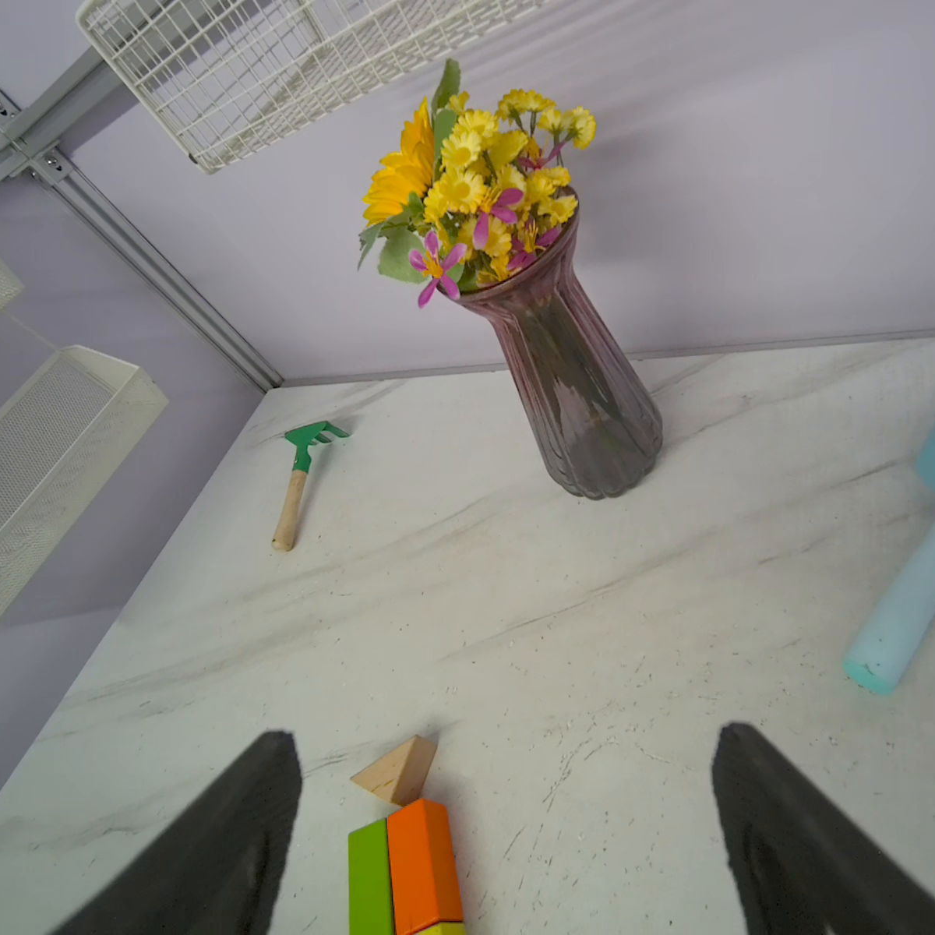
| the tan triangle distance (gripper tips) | 12 in |
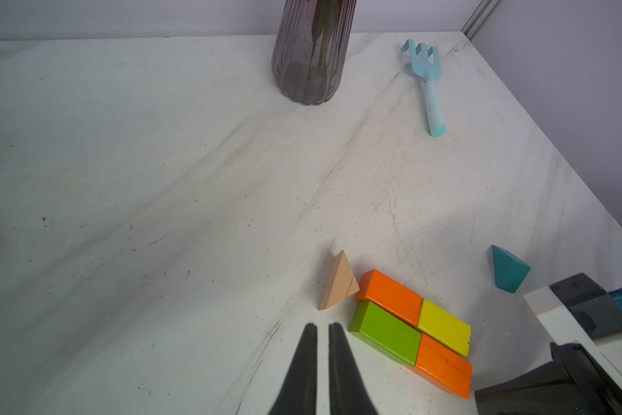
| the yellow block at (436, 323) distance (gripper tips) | 8 in |
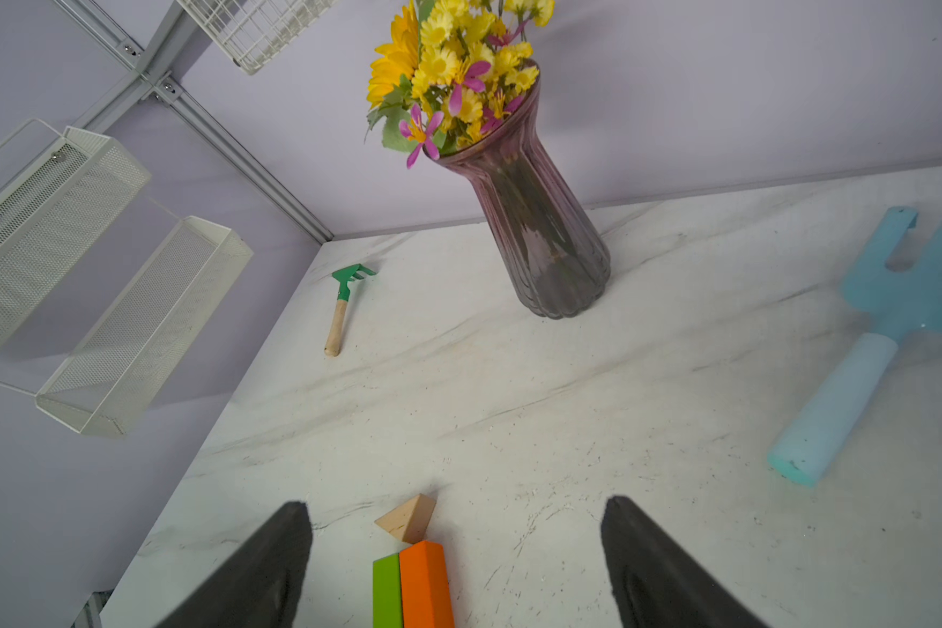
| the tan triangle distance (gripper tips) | 11 in |
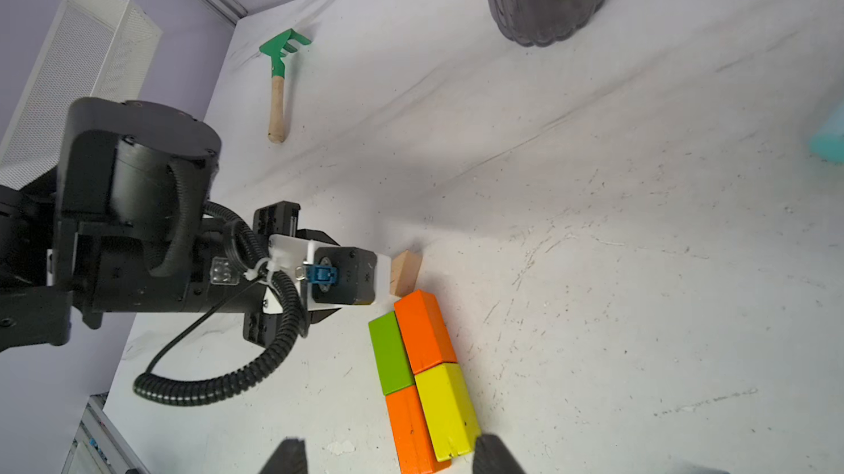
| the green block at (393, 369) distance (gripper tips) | 9 in |
